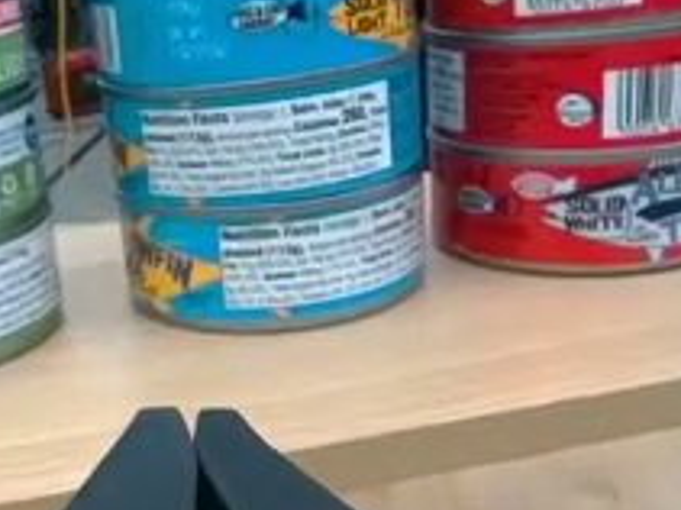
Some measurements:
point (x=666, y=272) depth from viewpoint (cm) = 31.6
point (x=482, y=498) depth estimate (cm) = 47.5
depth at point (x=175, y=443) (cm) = 9.6
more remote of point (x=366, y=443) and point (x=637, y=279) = point (x=637, y=279)
